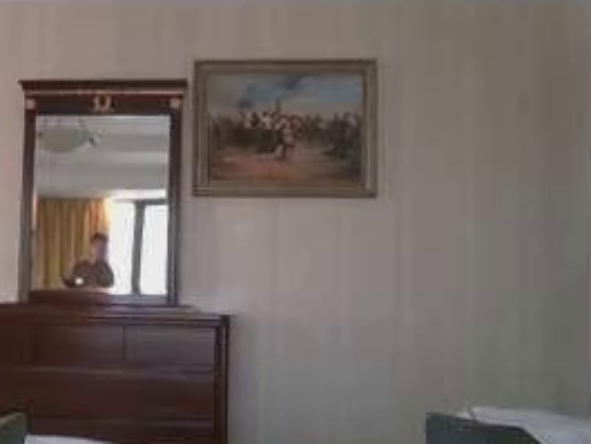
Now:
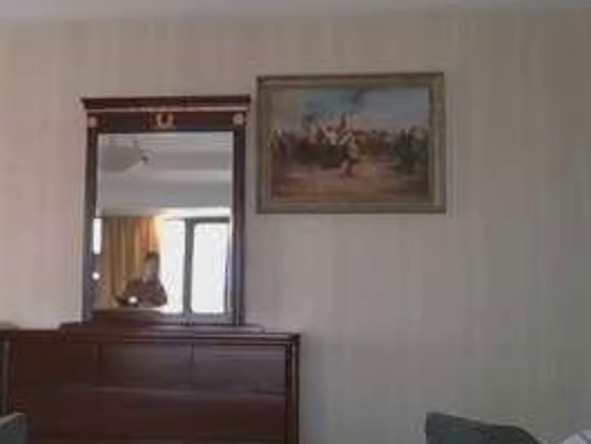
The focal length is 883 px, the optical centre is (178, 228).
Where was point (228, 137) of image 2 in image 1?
[165, 120]
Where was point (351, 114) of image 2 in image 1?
[286, 100]
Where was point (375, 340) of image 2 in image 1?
[307, 321]
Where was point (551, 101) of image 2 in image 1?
[480, 90]
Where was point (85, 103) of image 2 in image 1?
[24, 85]
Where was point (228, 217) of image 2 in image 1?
[164, 200]
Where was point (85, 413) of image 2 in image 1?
[18, 393]
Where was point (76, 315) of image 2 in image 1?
[12, 296]
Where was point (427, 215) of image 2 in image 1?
[358, 199]
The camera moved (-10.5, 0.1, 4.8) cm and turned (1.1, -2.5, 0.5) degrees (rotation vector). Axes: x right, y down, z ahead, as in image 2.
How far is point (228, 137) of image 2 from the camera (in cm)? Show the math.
Same point in image 1: (165, 120)
Lens distortion: small
With the camera's turn undone = (165, 120) rotated by (-1.1, 2.5, -0.5) degrees = (203, 137)
Disparity in x = 203 - 228 = -25 px
Pixels from centre = 203 - 178 = 25 px
Depth = (focal length * move right - pixels from centre * move ahead) / disparity = (883 * (-10.5) - 25 * 4.8) / (-25) = (-9271.5 - 120) / (-25) = -9391.5 / (-25) = 375.7 cm
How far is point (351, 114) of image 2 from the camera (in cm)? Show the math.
Same point in image 1: (286, 100)
Lens distortion: small
With the camera's turn undone = (286, 100) rotated by (-1.1, 2.5, -0.5) degrees = (324, 115)
Disparity in x = 324 - 351 = -27 px
Pixels from centre = 324 - 178 = 146 px
Depth = (focal length * move right - pixels from centre * move ahead) / disparity = (883 * (-10.5) - 146 * 4.8) / (-27) = (-9271.5 - 700.8) / (-27) = -9972.3 / (-27) = 369.3 cm
